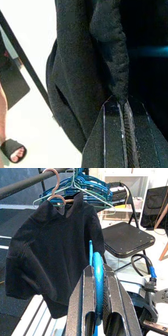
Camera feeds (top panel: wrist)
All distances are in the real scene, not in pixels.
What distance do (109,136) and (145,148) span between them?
1.2 cm

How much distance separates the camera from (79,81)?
10.5 centimetres

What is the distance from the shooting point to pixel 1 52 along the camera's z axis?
1.100 m

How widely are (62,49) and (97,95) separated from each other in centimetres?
2.7

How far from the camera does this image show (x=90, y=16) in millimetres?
102

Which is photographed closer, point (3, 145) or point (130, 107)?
point (130, 107)

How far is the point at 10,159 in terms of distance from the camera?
1.237 meters

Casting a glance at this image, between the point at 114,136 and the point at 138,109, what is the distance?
1.7 centimetres

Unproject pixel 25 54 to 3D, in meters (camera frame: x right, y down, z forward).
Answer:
(-0.296, -0.152, 1.156)

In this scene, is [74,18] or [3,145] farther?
[3,145]

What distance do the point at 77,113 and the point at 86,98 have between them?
1.0 cm

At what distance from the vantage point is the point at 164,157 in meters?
0.069

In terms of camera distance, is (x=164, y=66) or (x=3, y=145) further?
(x=3, y=145)

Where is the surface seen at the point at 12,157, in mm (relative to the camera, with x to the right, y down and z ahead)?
(-376, 385, 1238)

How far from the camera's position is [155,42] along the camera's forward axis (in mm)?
100

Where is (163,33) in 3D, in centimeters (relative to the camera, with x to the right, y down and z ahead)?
(3.4, -2.2, 9.4)

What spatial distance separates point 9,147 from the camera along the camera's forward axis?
1291 mm

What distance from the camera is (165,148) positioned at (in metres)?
0.072

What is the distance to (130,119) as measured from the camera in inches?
3.20
